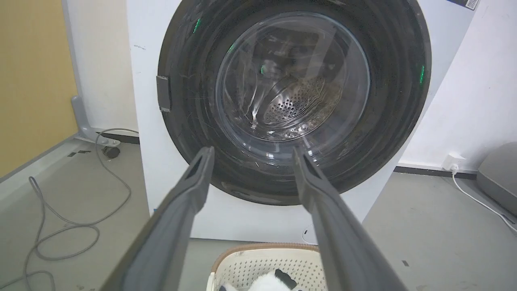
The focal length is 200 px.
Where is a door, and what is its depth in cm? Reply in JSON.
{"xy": [396, 100], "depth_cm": 37.0}
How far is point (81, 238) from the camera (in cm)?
56.5
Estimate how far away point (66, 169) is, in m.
0.796
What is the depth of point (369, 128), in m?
0.412
